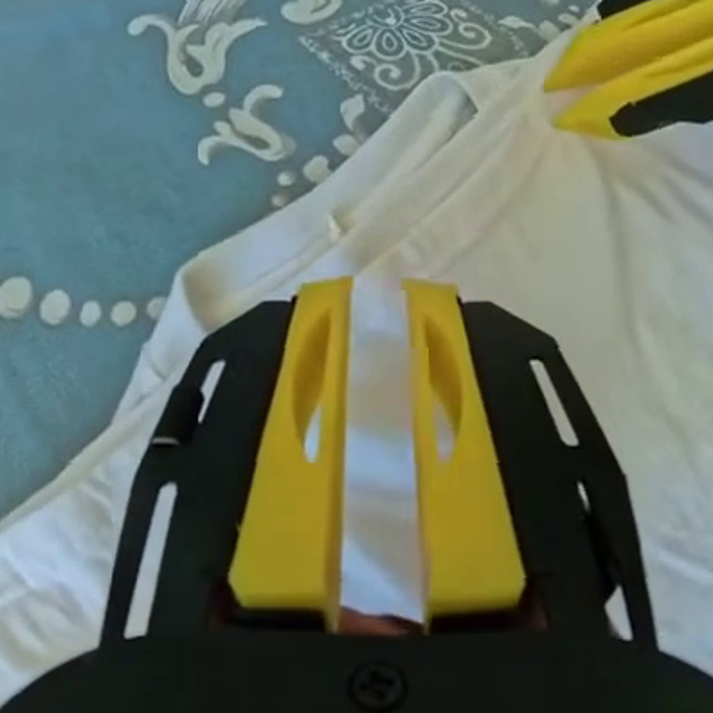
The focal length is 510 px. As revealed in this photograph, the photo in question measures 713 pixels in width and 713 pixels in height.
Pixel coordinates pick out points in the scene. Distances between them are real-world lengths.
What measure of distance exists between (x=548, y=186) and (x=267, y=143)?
0.13m

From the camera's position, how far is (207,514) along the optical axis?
0.243 ft

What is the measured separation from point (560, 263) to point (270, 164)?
138 millimetres

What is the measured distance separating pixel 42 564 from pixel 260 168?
7.47 inches

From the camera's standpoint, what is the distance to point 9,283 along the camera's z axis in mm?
193

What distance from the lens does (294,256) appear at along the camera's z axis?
196 mm

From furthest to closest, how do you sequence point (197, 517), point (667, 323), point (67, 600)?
point (667, 323)
point (67, 600)
point (197, 517)

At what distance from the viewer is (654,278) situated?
0.686 feet

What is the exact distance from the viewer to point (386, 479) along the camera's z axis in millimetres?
185

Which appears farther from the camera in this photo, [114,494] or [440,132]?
[440,132]

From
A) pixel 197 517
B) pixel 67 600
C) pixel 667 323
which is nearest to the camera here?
pixel 197 517

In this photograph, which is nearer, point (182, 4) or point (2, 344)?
point (2, 344)

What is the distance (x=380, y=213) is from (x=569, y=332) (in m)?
0.10

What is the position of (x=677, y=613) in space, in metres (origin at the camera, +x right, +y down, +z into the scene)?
(0.138, 0.116, 0.179)

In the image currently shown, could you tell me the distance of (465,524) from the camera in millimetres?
72

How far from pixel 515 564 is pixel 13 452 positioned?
20.1 cm

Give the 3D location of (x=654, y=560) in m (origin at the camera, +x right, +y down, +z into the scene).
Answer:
(0.125, 0.090, 0.184)

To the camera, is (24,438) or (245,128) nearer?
(24,438)

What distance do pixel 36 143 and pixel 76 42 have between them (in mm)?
68

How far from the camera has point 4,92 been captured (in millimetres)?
209

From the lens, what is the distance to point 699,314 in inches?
8.12

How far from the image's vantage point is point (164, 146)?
0.21m

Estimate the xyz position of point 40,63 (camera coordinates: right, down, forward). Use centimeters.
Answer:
(-17.6, -15.4, 21.4)
